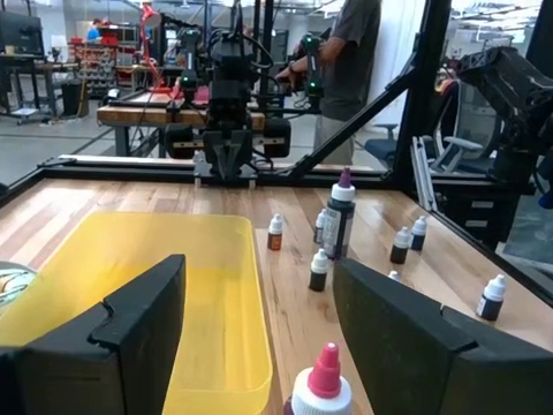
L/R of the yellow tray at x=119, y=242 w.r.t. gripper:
left
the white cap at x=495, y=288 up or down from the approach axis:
down
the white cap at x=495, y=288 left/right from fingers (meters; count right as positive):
+0.249
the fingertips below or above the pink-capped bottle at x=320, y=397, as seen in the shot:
above
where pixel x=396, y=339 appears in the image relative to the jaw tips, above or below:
below
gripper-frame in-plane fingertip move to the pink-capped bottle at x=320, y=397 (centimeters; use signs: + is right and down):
+3.2, +9.1
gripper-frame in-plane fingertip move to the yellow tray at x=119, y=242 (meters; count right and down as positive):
-0.148, +0.132
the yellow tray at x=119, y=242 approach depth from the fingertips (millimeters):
310
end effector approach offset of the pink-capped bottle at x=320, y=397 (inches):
1.7
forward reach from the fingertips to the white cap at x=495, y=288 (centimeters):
22.3
